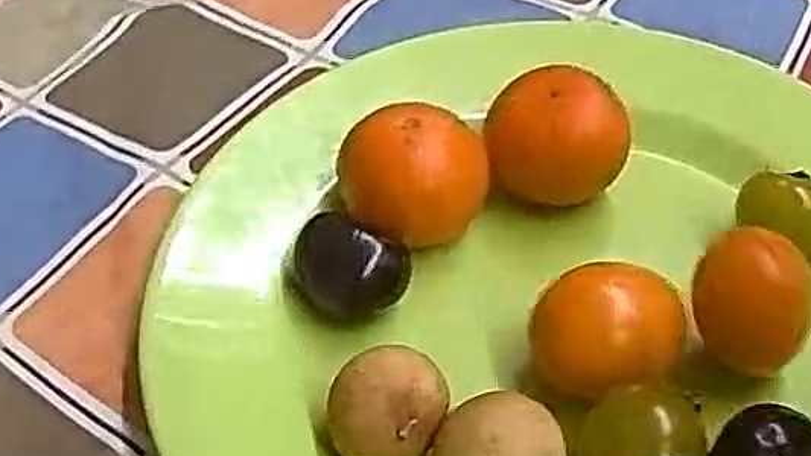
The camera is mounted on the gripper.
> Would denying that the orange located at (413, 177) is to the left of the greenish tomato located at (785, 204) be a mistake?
yes
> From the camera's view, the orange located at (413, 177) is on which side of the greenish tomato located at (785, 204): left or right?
left
